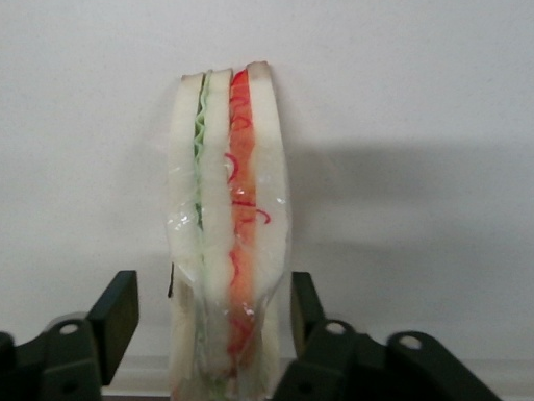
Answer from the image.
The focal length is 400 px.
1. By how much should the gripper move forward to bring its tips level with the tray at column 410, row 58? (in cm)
approx. 5.4 centimetres
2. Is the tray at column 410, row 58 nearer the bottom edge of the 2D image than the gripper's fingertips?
no
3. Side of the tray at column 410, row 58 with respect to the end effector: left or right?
right
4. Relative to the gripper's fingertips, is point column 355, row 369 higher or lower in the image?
lower
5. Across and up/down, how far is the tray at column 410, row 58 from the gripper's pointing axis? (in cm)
right: 9.5 centimetres, then up: 9.5 centimetres
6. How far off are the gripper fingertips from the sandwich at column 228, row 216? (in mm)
approx. 33 millimetres
